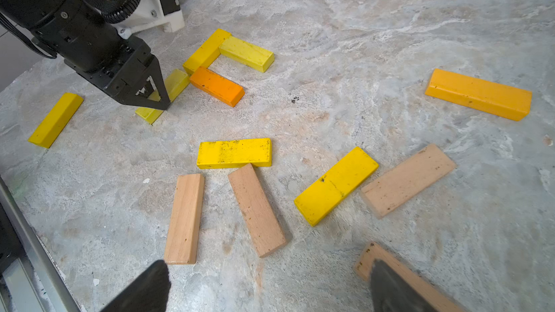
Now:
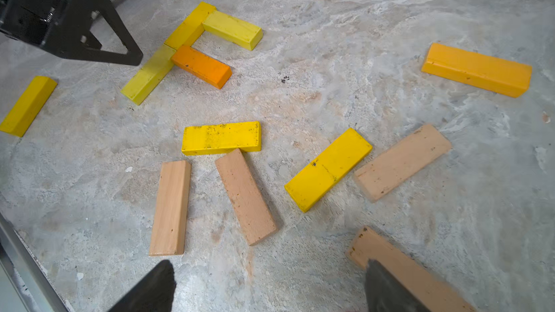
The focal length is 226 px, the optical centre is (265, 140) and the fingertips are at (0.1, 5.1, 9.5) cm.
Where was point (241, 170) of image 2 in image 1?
[252, 184]
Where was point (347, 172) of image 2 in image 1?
[354, 189]
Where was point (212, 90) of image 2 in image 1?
[226, 108]
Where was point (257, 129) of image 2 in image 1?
[268, 146]
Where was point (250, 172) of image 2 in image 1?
[261, 186]
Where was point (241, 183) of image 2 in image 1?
[252, 197]
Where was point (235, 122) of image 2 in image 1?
[248, 139]
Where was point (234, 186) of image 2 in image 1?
[245, 199]
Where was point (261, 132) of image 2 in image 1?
[272, 148]
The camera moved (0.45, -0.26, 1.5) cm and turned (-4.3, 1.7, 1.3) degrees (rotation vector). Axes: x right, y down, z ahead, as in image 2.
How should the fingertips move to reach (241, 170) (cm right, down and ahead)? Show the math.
Same point in image 1: (252, 184)
Lens distortion: small
With the camera's turn undone = (252, 184) rotated by (4.3, -1.7, -1.3) degrees = (246, 167)
Disparity in x = 246 - 241 = 5 px, too small to triangulate
Estimated depth ~ 23.6 cm
Right of the camera ~ -2.5 cm
Down from the camera ~ 2.9 cm
Offset = (right, down, depth) - fingertips = (-2.5, 2.9, 23.6) - (0.1, 5.1, 9.5) = (-2.6, -2.2, 14.1) cm
Would the fingertips close on that exact spot? no
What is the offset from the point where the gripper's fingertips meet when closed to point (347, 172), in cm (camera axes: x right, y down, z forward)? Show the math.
Same point in image 1: (354, 189)
Lens distortion: small
With the camera's turn undone = (354, 189) rotated by (4.3, -1.7, -1.3) degrees = (346, 169)
Disparity in y = 169 - 172 = -3 px, too small to triangulate
Estimated depth ~ 23.0 cm
Right of the camera ~ 8.4 cm
Down from the camera ~ 3.0 cm
Offset = (right, down, depth) - fingertips = (8.4, 3.0, 23.0) - (0.1, 5.1, 9.5) = (8.3, -2.1, 13.5) cm
Would the fingertips close on that exact spot? no
